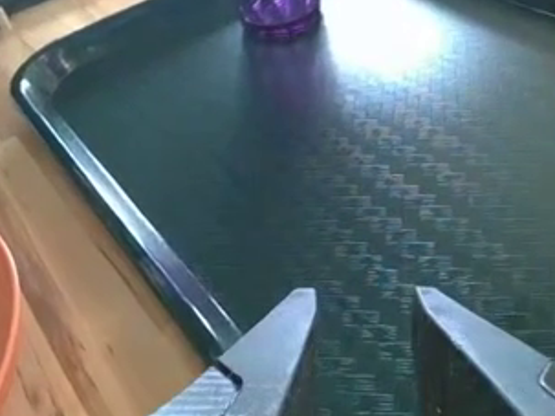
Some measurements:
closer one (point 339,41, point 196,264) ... point 196,264
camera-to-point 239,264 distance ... 12.1in
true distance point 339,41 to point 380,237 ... 8.1in
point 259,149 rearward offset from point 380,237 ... 2.8in
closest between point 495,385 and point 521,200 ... point 495,385
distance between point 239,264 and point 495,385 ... 9.5in
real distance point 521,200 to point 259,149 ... 6.2in
